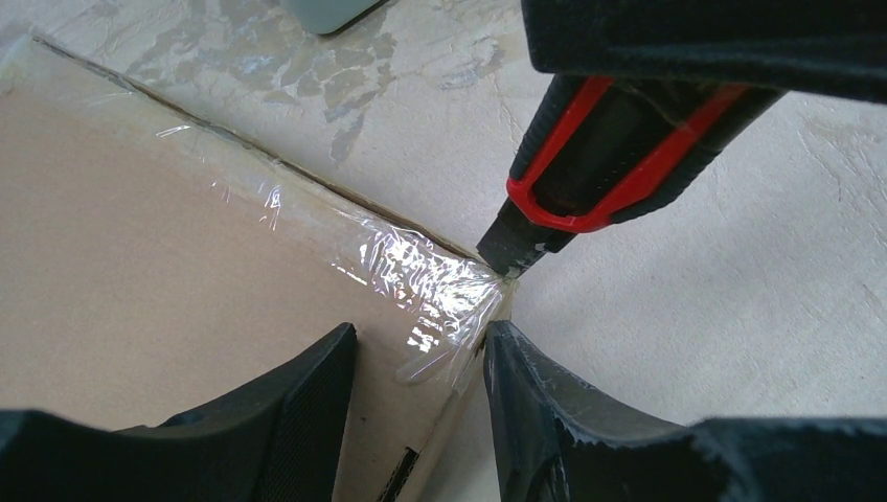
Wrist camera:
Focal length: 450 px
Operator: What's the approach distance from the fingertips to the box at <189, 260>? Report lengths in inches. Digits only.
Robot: 1.0
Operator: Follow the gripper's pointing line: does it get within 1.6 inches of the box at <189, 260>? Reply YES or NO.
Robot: NO.
